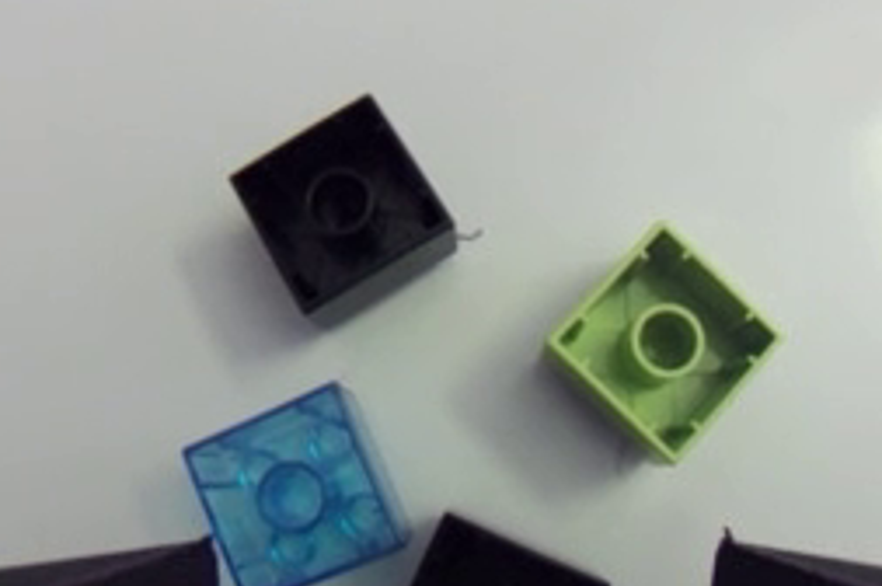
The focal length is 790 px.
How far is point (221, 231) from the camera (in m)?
0.164
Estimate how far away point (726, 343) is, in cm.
14.5
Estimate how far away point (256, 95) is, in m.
0.168
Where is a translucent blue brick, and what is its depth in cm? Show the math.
Location: (298, 497)
Endpoints: (215, 529), (379, 460)
Size in pixels = √((379 − 215)² + (529 − 460)²) = 178 px
Physical size ≈ 3.2 cm
Distance from the camera = focal length × physical size / size in pixels = 790 × 3.2 / 178 = 14.2 cm
